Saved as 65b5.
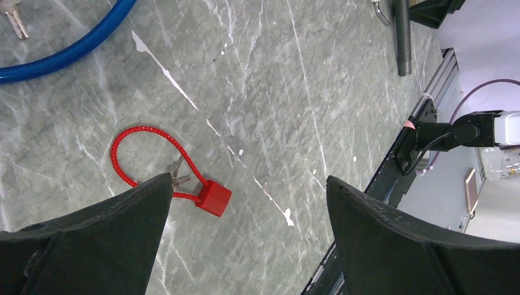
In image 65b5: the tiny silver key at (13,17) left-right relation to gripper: left
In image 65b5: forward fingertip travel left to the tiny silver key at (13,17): 12.8cm
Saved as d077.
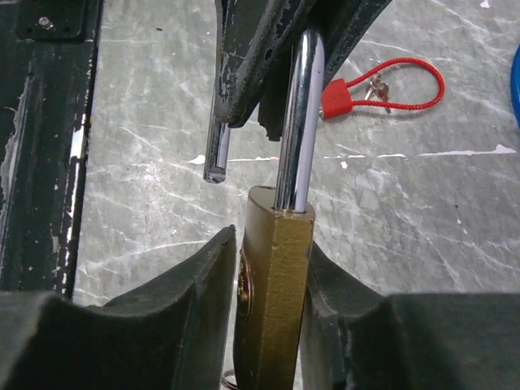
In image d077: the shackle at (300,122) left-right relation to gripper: right
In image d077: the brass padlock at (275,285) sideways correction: right 0.6cm
